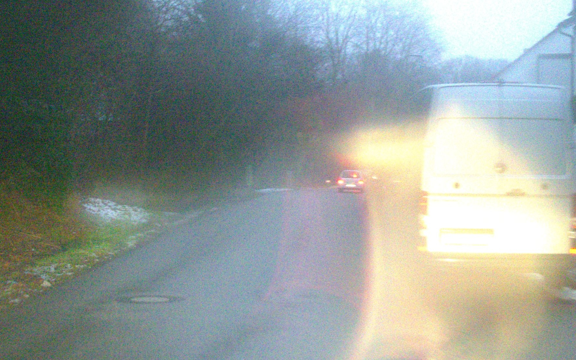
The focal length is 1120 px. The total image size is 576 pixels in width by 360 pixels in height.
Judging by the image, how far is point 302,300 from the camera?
13.0 metres

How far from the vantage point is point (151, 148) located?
1386 inches

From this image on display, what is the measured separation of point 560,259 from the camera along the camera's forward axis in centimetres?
1294

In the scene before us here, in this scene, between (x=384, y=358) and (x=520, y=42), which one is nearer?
(x=384, y=358)

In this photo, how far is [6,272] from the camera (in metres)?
16.1

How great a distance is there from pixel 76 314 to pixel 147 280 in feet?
11.4

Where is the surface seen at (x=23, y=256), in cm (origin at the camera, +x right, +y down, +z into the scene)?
(-428, 122, 1812)

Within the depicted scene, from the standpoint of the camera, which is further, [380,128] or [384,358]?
[380,128]

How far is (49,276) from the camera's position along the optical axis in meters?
15.0

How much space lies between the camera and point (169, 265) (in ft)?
56.0

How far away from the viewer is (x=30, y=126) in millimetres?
19844

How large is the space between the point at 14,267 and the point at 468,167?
7219mm

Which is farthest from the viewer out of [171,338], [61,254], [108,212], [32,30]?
[108,212]

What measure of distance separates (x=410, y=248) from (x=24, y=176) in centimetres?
1006

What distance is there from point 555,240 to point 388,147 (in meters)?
2.18

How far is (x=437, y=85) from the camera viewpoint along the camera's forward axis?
42.8 feet

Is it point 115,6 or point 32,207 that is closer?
point 115,6

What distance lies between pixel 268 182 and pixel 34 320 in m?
61.9

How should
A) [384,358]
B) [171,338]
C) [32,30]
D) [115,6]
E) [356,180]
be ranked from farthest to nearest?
[356,180]
[115,6]
[32,30]
[171,338]
[384,358]

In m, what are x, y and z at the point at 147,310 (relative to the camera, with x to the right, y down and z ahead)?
(-1.47, 1.36, 11.74)

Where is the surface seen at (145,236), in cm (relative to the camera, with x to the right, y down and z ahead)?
(-281, 112, 2217)

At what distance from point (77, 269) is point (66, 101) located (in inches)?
230

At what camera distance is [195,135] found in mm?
46352
